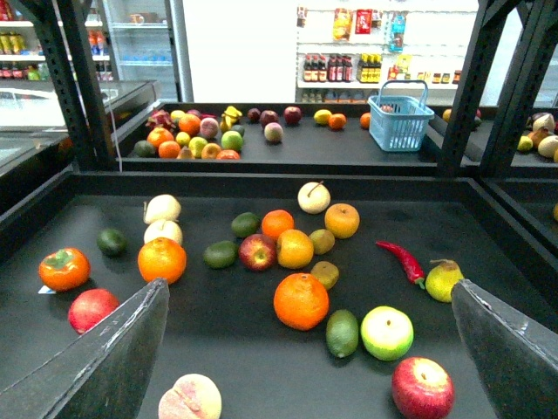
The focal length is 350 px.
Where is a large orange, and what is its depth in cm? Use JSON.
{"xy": [301, 301], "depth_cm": 58.7}
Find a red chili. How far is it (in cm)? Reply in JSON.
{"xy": [411, 264], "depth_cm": 73.2}
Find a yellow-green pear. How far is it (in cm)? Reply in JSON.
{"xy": [444, 279], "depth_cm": 64.7}
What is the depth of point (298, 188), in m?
1.008
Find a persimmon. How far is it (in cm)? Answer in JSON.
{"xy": [64, 268], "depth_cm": 66.4}
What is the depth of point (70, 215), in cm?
95.8
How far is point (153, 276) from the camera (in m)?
0.679
